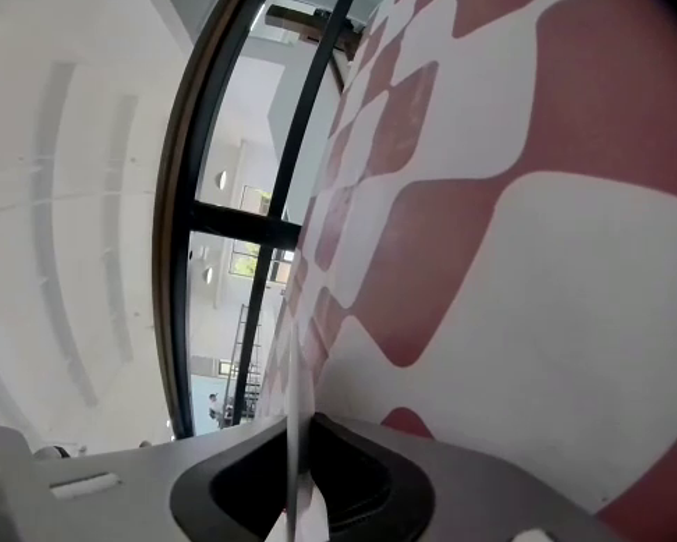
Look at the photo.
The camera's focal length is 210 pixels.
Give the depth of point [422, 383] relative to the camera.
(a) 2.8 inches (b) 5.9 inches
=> a
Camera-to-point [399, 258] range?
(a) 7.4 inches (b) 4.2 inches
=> b
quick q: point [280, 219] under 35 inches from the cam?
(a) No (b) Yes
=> b
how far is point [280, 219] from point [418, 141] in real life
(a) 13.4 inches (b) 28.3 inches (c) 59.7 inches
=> a
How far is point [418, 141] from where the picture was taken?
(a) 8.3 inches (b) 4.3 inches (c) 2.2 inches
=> b
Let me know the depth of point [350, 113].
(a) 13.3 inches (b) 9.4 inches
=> b
